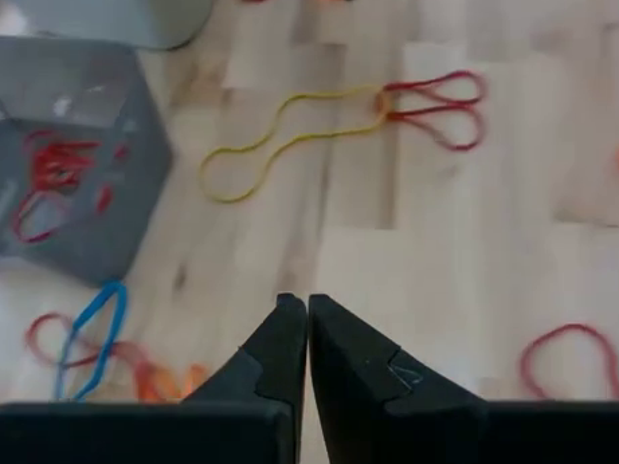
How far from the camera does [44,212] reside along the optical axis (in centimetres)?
29.2

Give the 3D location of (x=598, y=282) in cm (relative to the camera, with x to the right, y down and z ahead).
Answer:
(15.3, 2.7, 24.6)

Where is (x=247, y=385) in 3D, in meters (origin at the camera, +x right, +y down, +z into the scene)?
(-0.009, 0.022, 0.062)

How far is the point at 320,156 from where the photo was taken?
0.296 m

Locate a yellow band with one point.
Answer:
(277, 144)

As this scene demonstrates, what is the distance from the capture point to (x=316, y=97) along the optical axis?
0.318 meters

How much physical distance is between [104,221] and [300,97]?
167 mm

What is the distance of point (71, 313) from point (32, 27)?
28.8 cm

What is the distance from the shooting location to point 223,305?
0.258 metres

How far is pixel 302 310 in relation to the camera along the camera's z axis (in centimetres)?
9.4

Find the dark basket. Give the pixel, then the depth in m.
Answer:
[35, 150], 0.317 m

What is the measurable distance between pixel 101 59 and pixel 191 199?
10.3 cm

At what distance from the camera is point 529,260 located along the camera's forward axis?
25.4 centimetres

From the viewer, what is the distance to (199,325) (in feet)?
0.832

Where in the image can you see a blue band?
[96,331]

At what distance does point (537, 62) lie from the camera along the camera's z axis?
0.312m

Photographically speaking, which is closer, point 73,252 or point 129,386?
point 73,252

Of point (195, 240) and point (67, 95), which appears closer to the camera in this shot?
point (195, 240)

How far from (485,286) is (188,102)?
0.243 m
